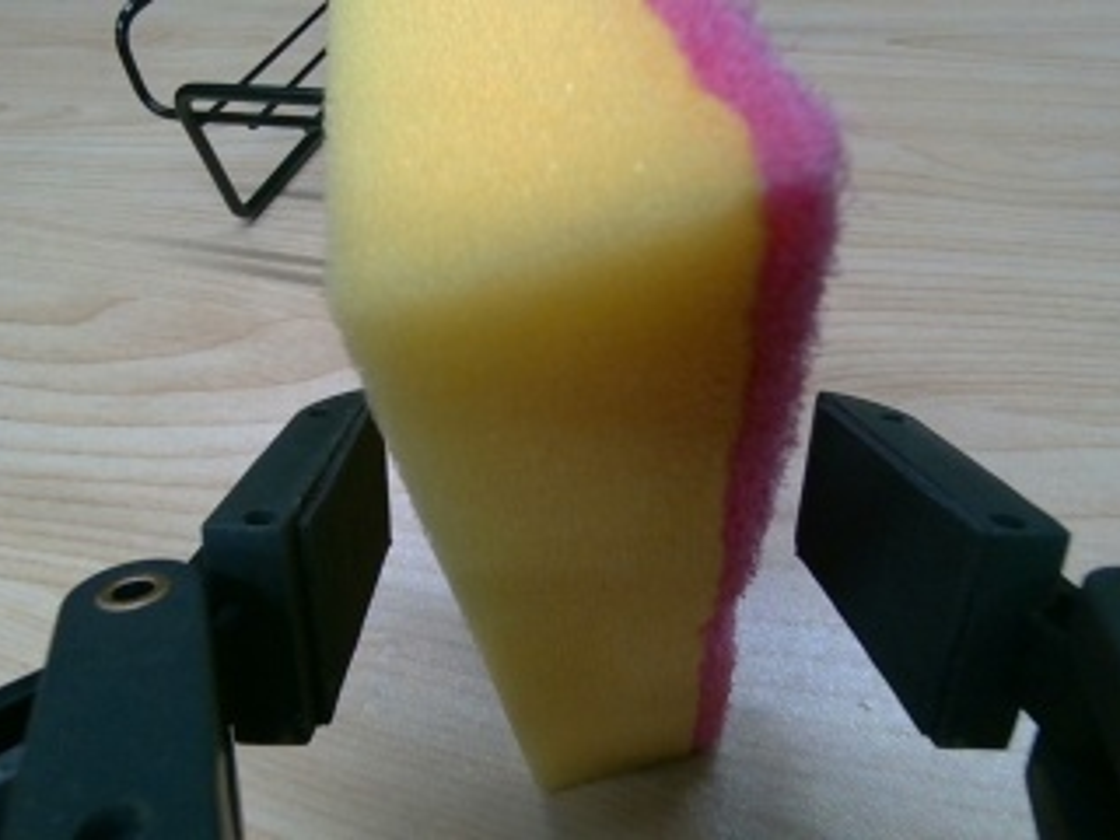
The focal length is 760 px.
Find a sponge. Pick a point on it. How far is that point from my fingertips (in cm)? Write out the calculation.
Where the fingertips would meet: at (594, 464), depth ≈ 11.2 cm
Sponge: at (575, 271), depth ≈ 4.5 cm
Ahead = object depth − fingertip depth = 4.5 − 11.2 = -6.7 cm
Right of the fingertips ≈ -0.6 cm
Down from the fingertips ≈ -1.5 cm
Straight-line distance = √(ahead² + right² + down²) = √((-6.7)² + (-0.6)² + (-1.5)²) = 6.9 cm
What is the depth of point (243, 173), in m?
0.253
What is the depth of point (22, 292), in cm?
22.9
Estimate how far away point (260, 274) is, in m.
0.218
